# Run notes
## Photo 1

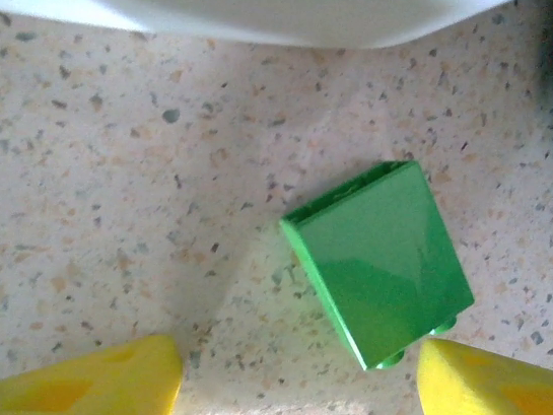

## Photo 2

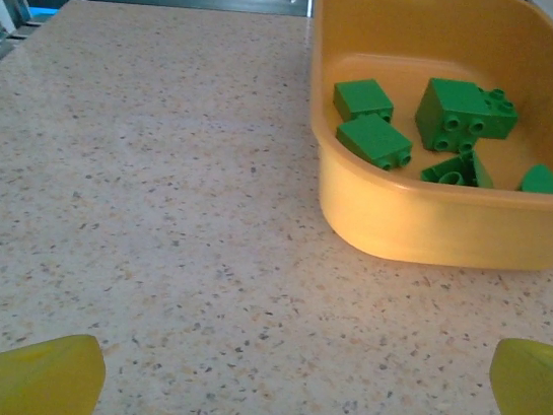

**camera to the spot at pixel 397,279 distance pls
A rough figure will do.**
197mm

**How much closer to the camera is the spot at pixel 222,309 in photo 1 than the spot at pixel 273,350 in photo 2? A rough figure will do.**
75mm

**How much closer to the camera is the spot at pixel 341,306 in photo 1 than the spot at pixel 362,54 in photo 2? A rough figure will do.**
254mm

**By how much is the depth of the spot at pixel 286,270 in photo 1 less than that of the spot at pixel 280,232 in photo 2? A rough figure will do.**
118mm

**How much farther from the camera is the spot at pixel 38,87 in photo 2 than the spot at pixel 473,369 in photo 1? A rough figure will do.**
236mm

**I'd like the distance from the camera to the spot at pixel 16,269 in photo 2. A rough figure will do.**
196mm

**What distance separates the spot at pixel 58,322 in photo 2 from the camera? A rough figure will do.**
177mm

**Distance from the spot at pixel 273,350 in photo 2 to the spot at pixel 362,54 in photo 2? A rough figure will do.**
269mm

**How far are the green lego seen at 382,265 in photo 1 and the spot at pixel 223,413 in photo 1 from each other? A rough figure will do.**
54mm

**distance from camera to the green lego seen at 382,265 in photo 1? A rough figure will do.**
86mm

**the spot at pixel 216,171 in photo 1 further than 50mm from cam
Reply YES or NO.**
YES

